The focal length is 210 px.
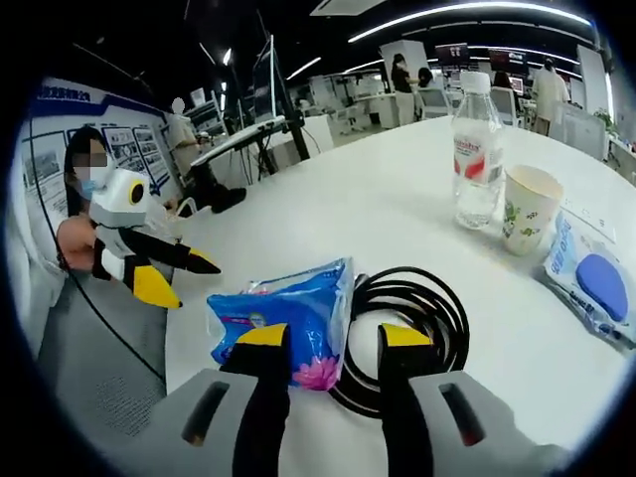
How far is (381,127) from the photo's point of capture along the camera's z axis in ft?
13.29

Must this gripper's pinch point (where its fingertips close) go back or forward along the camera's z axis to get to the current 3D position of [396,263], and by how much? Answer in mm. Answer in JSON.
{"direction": "forward", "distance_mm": 78}

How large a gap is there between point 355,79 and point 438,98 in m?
3.10

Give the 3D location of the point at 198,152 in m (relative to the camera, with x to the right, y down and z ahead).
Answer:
(-1.512, -0.909, 1.957)

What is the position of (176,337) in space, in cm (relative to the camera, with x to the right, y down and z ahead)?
(-18.9, 13.1, 18.3)

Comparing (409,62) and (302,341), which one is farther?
(409,62)

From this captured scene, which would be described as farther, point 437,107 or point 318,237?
point 437,107

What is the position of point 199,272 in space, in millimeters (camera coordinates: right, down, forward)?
(-162, 52, 222)

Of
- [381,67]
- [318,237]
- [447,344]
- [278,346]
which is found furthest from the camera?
[381,67]

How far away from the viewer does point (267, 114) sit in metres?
0.50

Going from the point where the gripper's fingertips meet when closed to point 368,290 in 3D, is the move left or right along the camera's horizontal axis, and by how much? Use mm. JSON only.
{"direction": "right", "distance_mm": 21}

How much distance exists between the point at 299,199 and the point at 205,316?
26.1cm

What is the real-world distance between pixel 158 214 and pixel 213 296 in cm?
74.5

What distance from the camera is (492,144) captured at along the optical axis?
141 mm

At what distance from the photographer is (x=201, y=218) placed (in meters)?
0.47

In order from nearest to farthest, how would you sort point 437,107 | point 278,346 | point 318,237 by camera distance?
point 278,346
point 318,237
point 437,107

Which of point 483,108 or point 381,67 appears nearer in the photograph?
point 483,108

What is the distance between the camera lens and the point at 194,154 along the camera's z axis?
6.347ft

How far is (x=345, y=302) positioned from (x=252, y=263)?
17.4cm

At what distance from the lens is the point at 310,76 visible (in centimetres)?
406.6

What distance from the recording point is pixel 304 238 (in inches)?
11.13

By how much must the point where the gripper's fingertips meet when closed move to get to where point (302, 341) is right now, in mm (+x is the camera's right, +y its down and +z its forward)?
(-29, 16, -6)

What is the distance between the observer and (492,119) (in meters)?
0.13

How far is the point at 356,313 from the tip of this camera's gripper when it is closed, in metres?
0.04

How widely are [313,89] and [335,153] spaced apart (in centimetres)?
486.7

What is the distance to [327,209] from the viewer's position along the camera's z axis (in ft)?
1.08

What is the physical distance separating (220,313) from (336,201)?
24.6cm
